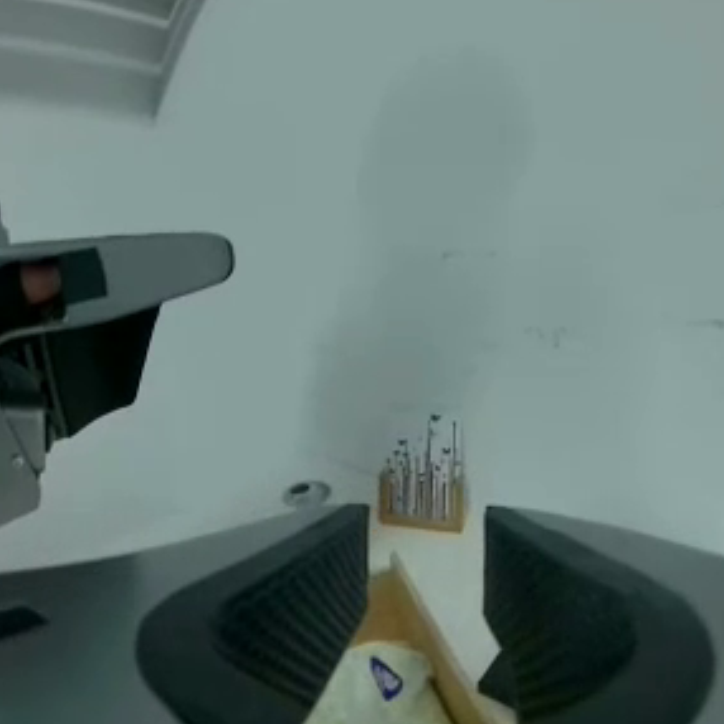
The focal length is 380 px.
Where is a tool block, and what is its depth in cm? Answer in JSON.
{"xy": [424, 477], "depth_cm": 41.7}
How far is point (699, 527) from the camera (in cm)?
28.4
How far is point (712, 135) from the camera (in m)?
0.258
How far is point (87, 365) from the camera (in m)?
0.142
